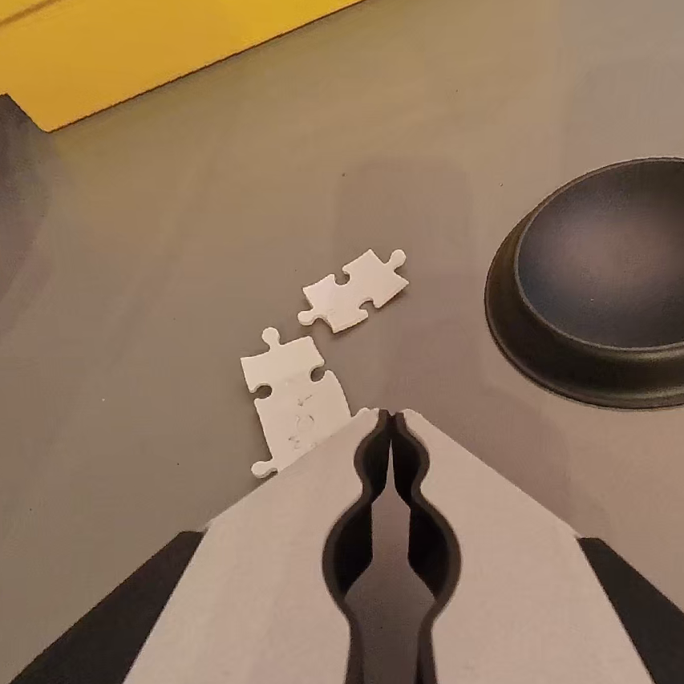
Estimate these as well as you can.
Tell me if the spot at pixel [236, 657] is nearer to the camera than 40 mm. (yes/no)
no
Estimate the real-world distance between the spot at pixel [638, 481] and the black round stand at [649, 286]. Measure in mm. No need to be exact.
55
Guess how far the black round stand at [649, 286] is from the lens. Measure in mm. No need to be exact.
179
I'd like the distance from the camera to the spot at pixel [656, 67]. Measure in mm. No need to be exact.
251
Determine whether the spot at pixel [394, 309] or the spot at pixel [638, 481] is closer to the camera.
spot at pixel [638, 481]
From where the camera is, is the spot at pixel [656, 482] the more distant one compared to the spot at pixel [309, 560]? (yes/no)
yes
